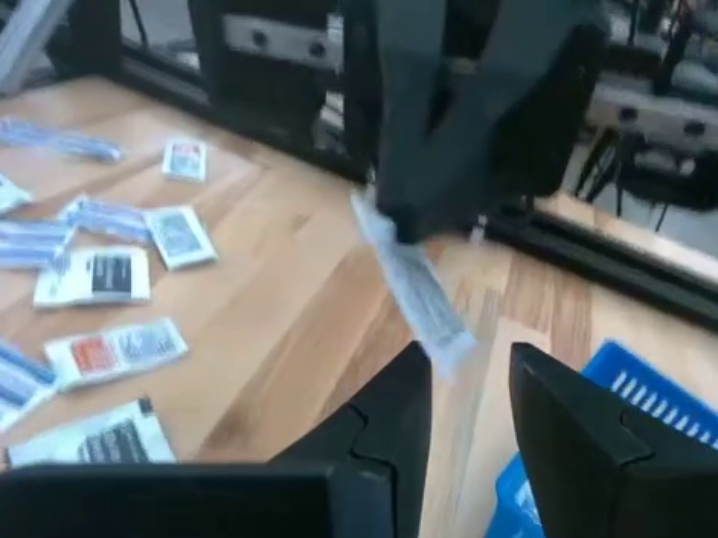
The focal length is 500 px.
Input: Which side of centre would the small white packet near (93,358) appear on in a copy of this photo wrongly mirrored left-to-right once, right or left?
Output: Right.
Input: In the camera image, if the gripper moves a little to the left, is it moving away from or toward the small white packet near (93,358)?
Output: Toward.
